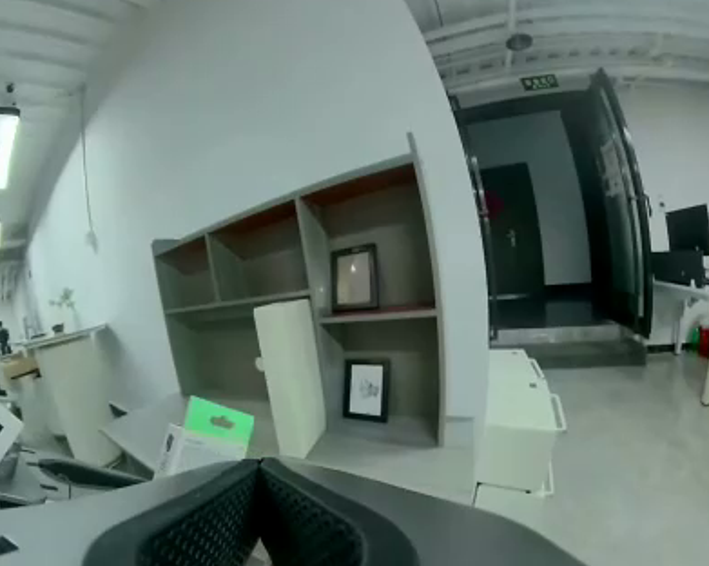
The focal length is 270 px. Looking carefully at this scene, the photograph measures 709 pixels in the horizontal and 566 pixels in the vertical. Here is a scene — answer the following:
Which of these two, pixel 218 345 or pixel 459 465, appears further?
pixel 218 345

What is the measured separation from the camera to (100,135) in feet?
3.466

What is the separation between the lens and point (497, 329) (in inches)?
104.38

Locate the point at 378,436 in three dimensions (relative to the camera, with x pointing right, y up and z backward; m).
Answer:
(0.068, -0.337, -0.570)

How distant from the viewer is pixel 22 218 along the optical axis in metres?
1.841

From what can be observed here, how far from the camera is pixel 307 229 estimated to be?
0.598 metres

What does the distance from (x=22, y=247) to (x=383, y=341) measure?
4761 millimetres

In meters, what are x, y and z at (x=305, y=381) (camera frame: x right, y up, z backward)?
(-0.095, -0.204, -0.536)

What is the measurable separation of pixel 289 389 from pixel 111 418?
4.206 feet

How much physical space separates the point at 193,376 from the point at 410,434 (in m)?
0.779

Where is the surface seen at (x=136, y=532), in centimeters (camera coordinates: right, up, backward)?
(-4.4, -5.5, -3.2)

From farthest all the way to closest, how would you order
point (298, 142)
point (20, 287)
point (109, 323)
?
point (20, 287)
point (109, 323)
point (298, 142)

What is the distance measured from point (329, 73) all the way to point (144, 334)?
129.6 cm

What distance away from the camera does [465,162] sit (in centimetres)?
58.8

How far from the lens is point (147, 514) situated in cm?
4.0

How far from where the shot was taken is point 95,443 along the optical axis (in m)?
0.810

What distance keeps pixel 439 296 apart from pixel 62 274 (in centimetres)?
269.1

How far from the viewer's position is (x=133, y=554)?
2.6 cm

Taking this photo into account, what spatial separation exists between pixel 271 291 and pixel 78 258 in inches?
67.18

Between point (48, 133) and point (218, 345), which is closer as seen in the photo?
point (218, 345)

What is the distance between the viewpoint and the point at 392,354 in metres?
0.669

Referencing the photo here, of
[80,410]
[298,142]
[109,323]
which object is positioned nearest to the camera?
[298,142]
